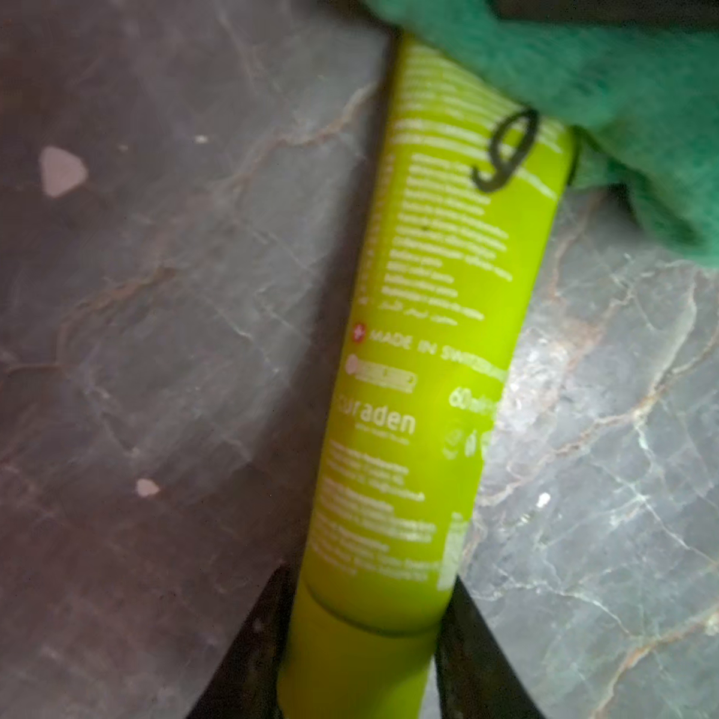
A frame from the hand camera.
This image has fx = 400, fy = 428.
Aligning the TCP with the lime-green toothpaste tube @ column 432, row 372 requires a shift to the right.
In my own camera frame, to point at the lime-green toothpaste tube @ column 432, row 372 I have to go up.
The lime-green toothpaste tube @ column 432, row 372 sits seven centimetres from the camera.
